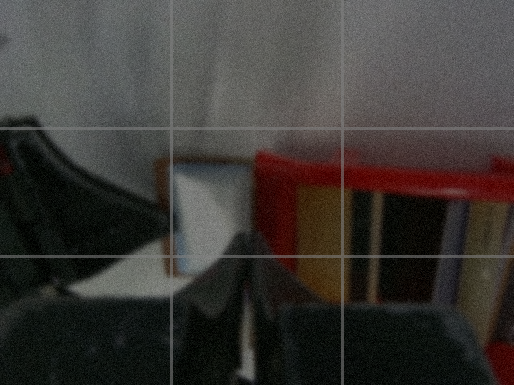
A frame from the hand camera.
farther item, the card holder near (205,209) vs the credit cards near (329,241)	The card holder
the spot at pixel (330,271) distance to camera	209 millimeters
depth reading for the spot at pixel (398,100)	197 millimeters
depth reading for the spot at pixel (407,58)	190 millimeters
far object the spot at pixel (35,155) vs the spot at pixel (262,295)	The spot at pixel (35,155)
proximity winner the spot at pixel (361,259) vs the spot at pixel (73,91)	The spot at pixel (361,259)
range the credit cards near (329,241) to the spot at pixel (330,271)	21 millimeters
